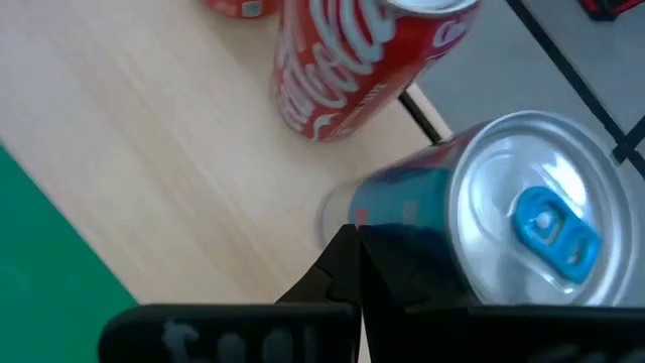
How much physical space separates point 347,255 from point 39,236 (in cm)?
22.3

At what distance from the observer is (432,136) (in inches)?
8.91

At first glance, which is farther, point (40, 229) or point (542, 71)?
point (542, 71)

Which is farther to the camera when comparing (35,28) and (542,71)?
(542,71)

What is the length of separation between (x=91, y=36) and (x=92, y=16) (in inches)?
0.48

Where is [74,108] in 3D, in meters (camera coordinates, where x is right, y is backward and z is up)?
(-0.136, -0.173, 0.041)

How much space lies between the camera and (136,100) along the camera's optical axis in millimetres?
182

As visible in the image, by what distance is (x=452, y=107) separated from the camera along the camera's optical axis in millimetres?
1258

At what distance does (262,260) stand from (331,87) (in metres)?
0.108

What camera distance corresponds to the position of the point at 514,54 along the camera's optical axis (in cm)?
136.1

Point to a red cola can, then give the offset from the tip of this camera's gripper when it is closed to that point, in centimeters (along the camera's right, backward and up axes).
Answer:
(343,71), offset (-0.5, -0.7, 5.9)

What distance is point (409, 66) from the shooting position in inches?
4.24

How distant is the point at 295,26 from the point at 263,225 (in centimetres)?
11.1

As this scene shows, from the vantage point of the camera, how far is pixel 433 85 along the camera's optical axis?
1255 millimetres

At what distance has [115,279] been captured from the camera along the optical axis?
0.687ft

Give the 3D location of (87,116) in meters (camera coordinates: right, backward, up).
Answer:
(-0.130, -0.175, 0.036)

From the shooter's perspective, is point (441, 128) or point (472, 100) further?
point (472, 100)

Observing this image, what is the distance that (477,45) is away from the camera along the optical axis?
1327 millimetres
